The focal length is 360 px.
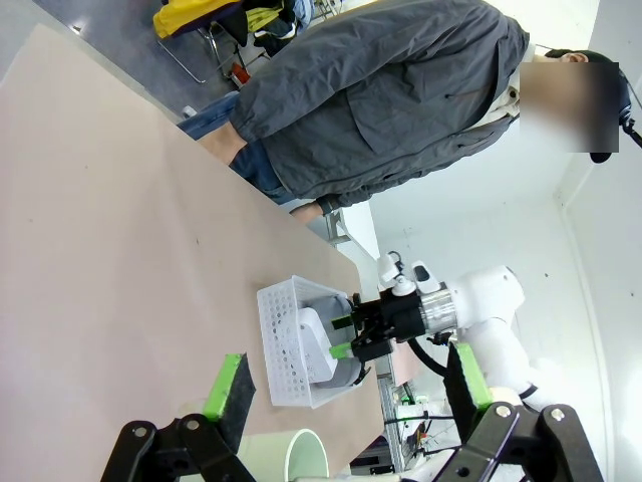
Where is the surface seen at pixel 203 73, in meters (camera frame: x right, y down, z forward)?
(-0.896, -1.320, 2.257)

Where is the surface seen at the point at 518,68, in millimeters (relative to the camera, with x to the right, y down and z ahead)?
(389, -389, 602)

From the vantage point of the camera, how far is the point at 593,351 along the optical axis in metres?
2.726

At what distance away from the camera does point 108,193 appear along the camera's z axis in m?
0.344

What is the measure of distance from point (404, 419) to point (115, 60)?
2558mm

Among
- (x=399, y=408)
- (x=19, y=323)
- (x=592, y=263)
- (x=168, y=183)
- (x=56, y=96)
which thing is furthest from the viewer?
(x=592, y=263)

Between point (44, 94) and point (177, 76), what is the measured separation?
206.3 cm

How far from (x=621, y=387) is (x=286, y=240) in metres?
3.171

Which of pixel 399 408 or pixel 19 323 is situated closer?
pixel 19 323

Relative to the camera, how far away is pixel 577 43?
1.988 metres

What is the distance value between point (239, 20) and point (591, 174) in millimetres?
3135

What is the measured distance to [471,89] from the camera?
0.611 m

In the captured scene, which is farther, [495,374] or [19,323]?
[495,374]

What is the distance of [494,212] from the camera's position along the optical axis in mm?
3641

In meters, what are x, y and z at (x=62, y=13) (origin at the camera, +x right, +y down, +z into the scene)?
(-1.226, -1.129, 1.047)

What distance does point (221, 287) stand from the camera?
51.0 centimetres

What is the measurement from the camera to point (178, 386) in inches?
14.74

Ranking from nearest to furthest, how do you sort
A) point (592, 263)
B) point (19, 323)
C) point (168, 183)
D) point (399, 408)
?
point (19, 323) < point (168, 183) < point (399, 408) < point (592, 263)

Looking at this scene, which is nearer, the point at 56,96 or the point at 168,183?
the point at 56,96

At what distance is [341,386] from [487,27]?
73.3 cm

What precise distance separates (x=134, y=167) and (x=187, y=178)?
0.340 feet

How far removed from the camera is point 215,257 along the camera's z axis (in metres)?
0.511

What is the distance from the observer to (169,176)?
45.2 cm
